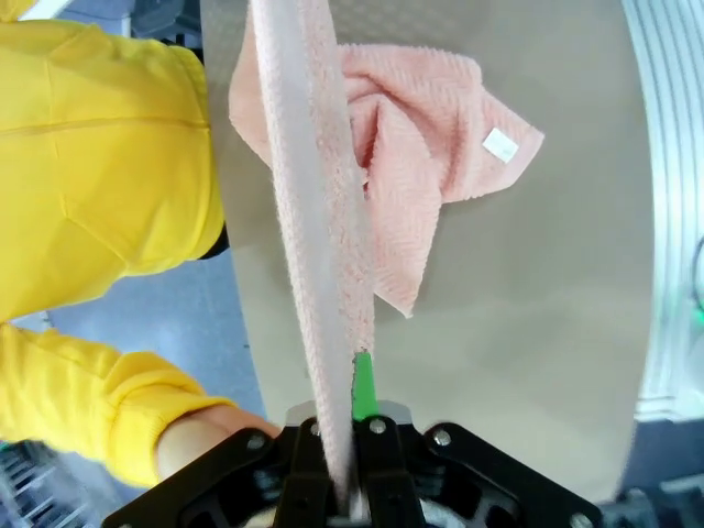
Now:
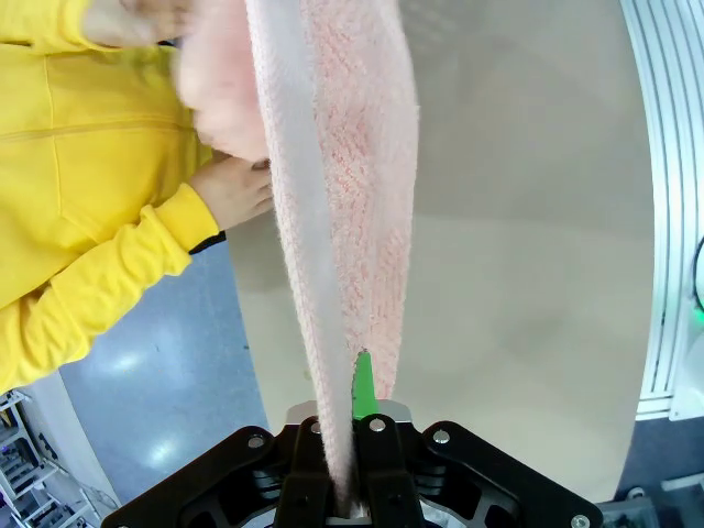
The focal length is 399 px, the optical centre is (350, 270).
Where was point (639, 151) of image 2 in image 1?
[640, 150]
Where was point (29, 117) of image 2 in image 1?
[30, 113]
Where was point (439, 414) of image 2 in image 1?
[440, 414]
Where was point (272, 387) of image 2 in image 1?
[271, 386]
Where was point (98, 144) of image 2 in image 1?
[98, 141]
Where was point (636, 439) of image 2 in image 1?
[638, 440]
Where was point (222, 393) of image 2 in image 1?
[222, 392]
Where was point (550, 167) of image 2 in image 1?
[550, 166]
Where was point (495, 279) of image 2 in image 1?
[495, 278]
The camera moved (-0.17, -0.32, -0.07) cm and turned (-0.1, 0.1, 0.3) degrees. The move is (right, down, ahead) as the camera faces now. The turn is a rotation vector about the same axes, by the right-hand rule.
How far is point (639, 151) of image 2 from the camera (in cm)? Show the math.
In image 1: (640, 150)
Lens distortion: too large to triangulate
Estimated depth ≈ 37.7 cm
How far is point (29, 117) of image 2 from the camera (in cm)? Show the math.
In image 1: (30, 113)
Lens distortion: too large to triangulate
Estimated depth ≈ 30.7 cm
